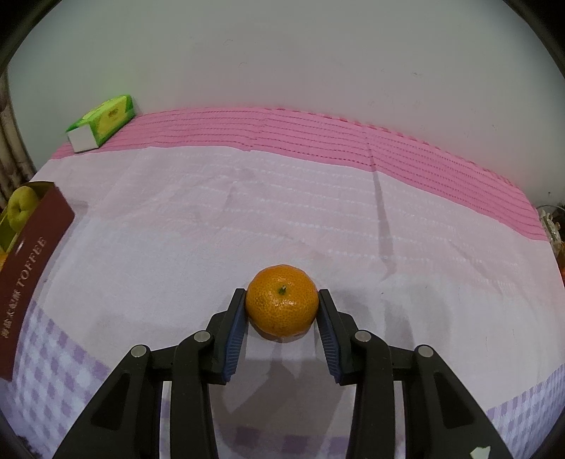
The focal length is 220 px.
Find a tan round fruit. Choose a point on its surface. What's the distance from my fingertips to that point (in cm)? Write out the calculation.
Where the fingertips would meet: pixel (282, 299), depth ≈ 12.9 cm
Tan round fruit: pixel (281, 298), depth ≈ 9.9 cm
Ahead = object depth - fingertip depth = 9.9 - 12.9 = -3.0 cm
Right of the fingertips ≈ -0.1 cm
Down from the fingertips ≈ -0.9 cm
Straight-line distance = sqrt(ahead^2 + right^2 + down^2) = sqrt((-3.0)^2 + (-0.1)^2 + (-0.9)^2) = 3.1 cm
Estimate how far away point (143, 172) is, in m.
0.207
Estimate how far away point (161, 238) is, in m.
0.153
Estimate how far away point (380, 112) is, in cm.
28.5
